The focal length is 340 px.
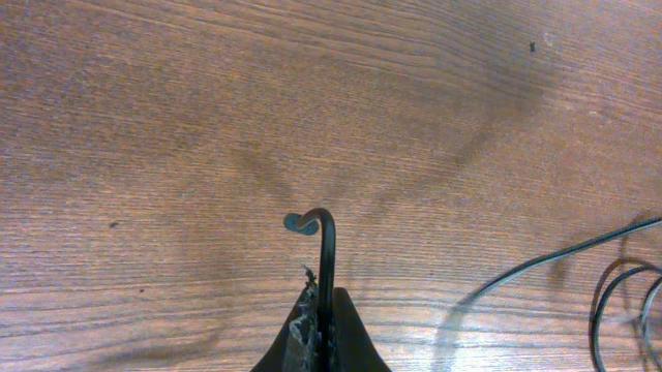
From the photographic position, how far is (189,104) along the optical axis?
0.572 ft

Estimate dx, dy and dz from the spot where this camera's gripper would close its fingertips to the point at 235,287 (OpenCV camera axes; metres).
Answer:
(-0.048, 0.017, 0.075)

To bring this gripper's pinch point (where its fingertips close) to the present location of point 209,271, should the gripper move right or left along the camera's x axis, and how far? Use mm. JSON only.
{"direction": "left", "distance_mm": 60}

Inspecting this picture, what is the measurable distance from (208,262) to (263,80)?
0.102 meters

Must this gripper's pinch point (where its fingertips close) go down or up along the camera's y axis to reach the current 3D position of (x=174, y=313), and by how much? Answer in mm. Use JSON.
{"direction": "down", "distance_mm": 27}

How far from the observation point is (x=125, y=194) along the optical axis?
161mm

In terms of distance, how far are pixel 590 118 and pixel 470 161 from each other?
12.1cm

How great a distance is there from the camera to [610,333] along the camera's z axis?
236 mm

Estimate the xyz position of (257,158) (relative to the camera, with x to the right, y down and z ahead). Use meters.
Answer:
(-0.040, -0.015, 0.181)

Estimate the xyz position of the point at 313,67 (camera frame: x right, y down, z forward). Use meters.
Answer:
(-0.010, -0.070, 0.197)

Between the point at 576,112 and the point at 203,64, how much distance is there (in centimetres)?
26.6

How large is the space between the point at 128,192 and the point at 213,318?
74mm

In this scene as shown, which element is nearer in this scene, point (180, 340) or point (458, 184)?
point (180, 340)

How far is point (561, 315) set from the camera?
0.226m

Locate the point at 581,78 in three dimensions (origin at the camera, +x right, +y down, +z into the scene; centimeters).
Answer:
(19.5, -8.5, 25.9)

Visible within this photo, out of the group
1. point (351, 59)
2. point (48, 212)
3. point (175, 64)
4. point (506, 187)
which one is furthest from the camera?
point (506, 187)

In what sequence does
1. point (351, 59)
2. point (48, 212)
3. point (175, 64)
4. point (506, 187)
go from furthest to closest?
point (506, 187), point (351, 59), point (175, 64), point (48, 212)

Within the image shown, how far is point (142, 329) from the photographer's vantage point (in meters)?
0.156

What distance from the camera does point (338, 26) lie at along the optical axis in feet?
0.671

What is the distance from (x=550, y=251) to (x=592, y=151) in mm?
89

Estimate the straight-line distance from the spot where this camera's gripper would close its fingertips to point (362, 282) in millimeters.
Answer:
98

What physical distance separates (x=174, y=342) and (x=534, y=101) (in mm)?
274

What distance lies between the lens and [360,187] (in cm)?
19.6

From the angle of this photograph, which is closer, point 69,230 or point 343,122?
point 69,230

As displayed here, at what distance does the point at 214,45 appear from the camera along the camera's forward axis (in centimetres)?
18.2

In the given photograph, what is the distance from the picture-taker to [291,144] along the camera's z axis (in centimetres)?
18.7

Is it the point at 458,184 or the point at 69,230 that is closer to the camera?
the point at 69,230
